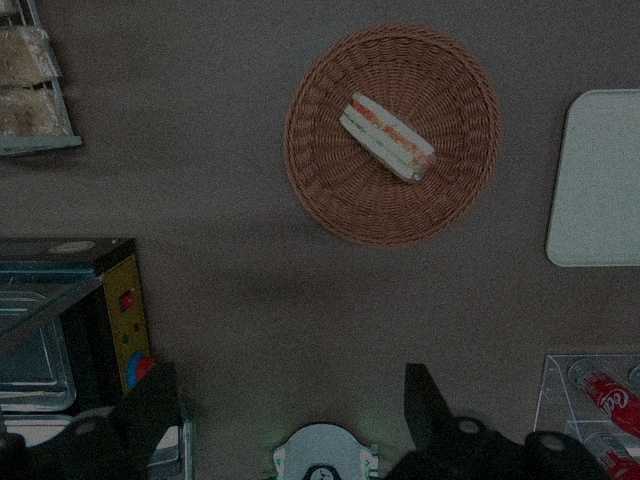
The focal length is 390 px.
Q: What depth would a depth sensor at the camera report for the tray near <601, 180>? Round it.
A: 23 inches
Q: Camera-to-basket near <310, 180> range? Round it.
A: 22 inches
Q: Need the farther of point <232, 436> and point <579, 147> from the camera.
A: point <232, 436>
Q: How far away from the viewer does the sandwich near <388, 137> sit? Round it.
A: 19 inches
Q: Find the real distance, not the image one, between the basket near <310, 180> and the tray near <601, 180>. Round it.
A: 17 inches
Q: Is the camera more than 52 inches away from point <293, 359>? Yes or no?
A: no
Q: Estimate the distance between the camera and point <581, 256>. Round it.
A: 24 inches
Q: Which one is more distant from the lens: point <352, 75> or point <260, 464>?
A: point <260, 464>
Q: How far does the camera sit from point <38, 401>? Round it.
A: 23 inches
